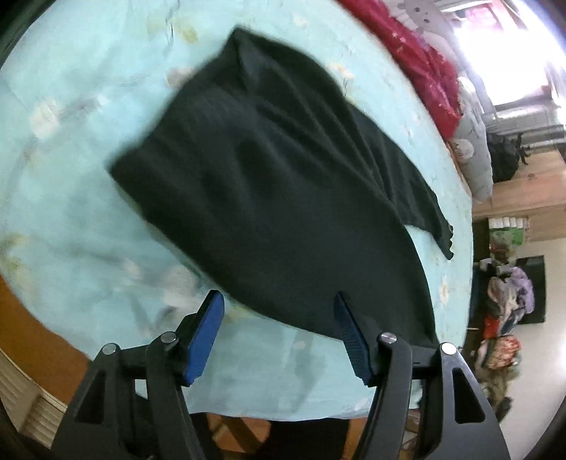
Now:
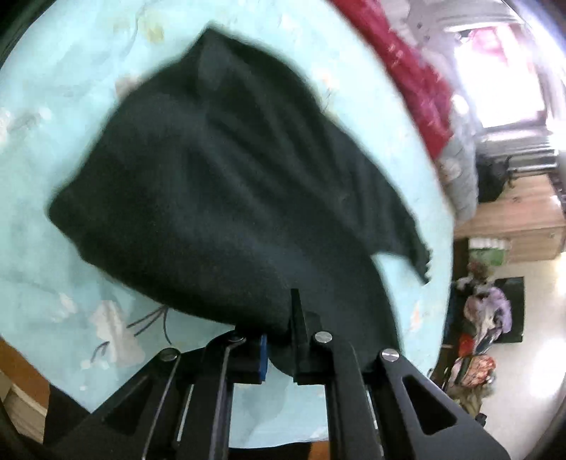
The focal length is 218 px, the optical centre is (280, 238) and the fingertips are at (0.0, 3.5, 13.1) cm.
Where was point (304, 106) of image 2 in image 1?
[329, 94]
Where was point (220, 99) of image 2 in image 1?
[261, 90]
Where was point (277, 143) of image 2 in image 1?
[313, 128]
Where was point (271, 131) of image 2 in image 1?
[308, 116]
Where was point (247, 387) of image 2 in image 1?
[302, 349]
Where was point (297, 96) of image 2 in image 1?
[321, 85]
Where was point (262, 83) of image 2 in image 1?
[291, 75]
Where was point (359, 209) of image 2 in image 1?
[385, 183]
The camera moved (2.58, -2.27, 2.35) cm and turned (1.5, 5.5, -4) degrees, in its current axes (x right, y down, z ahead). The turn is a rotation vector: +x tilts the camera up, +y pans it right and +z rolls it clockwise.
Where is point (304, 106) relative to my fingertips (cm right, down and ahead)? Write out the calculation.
Same point in image 1: (329, 94)
Lens distortion: too large to triangulate
Depth by eye ~ 20.1 cm
Right of the camera ~ 2.6 cm
Down from the camera ~ -14.0 cm
From the fingertips = (right, down, depth) - fingertips = (2.6, -14.0, 20.1) - (0.0, 3.5, 13.1) = (2.6, -17.5, 7.0) cm
Between the fingers? no
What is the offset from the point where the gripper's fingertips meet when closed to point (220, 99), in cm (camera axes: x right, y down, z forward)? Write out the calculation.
Same point in image 1: (261, 90)
Lens distortion: too large to triangulate
Depth by eye ~ 14.5 cm
Right of the camera ~ -4.8 cm
Down from the camera ~ -11.1 cm
From the fingertips = (right, down, depth) - fingertips = (-4.8, -11.1, 14.5) - (0.0, 3.5, 13.1) = (-4.8, -14.6, 1.4) cm
Between the fingers? no
